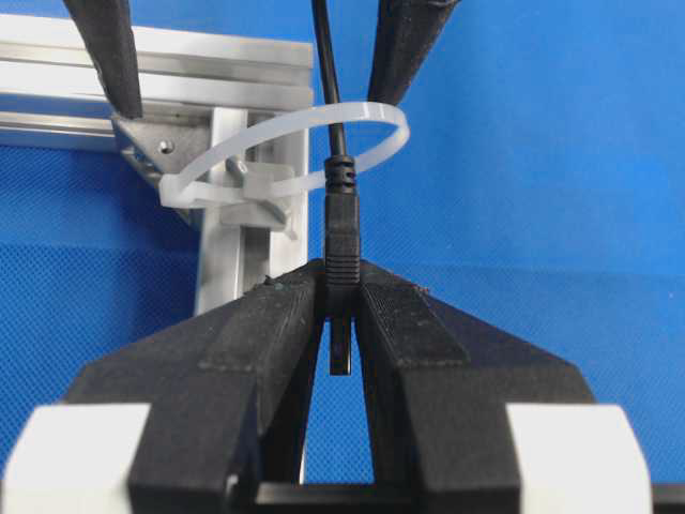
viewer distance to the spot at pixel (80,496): 0.061 meters
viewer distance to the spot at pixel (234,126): 0.202 meters
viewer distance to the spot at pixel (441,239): 0.227 meters
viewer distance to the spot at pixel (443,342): 0.089 meters
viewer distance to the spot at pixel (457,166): 0.241 meters
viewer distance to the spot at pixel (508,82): 0.262 meters
